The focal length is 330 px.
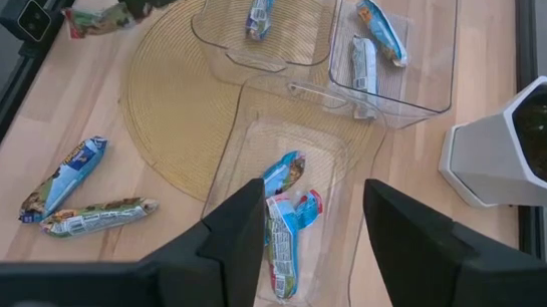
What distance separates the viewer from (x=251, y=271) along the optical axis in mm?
92

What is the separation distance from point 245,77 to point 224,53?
0.068 metres

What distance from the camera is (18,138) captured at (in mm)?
436

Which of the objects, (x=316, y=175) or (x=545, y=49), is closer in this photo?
(x=316, y=175)

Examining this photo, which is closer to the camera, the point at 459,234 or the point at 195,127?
the point at 459,234

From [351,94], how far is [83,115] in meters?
0.363

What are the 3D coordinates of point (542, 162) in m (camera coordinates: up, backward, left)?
(-0.009, -0.343, -0.294)

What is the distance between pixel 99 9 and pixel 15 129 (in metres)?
0.216

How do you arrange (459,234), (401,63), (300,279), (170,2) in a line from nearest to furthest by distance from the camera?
(459,234), (170,2), (300,279), (401,63)

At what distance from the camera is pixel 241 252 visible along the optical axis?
3.07 inches

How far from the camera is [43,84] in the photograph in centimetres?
45.8

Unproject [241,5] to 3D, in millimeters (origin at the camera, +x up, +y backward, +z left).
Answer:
(239, -513, 52)

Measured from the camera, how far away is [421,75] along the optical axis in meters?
0.502

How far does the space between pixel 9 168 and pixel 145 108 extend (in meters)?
0.185

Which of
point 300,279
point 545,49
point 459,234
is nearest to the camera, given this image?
point 459,234

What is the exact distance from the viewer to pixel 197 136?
45.2cm

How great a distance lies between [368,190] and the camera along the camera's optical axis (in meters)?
0.100

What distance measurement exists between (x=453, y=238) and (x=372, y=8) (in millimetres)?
507

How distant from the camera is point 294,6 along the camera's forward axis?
1.707ft

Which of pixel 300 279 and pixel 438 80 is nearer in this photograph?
pixel 300 279

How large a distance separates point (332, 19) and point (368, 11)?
5.7 centimetres

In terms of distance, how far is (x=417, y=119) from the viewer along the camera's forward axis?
41.0 centimetres

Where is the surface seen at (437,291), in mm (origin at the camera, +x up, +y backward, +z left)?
(-27, -64, -33)
